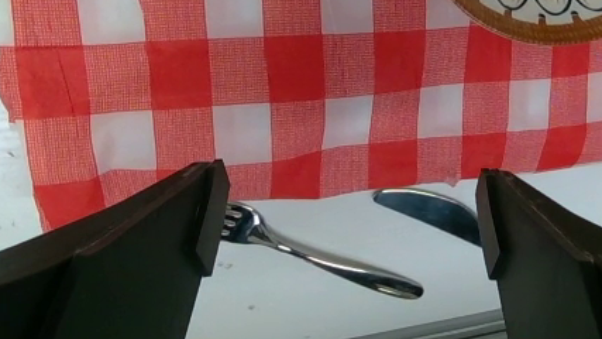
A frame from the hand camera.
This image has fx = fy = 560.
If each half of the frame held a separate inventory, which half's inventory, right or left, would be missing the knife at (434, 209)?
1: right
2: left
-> 2
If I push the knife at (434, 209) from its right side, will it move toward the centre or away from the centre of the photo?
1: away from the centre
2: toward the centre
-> 2
